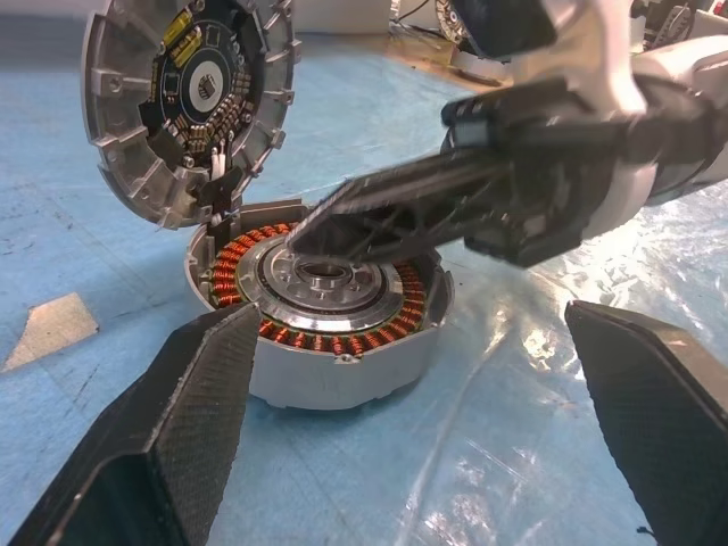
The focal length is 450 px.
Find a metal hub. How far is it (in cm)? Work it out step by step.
Location: (314, 296)
Endpoints: (238, 267), (396, 311)
Size in the image = √((396 - 238)² + (311 - 267)²) = 164 px
Physical size ≈ 5.7 cm
Distance from the camera = focal length × physical size / size in the image = 450 × 5.7 / 164 = 15.6 cm
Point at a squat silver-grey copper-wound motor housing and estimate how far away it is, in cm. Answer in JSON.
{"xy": [188, 80], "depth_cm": 13.0}
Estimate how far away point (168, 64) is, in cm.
12.0
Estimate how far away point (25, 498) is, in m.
0.116
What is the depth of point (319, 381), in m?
0.137
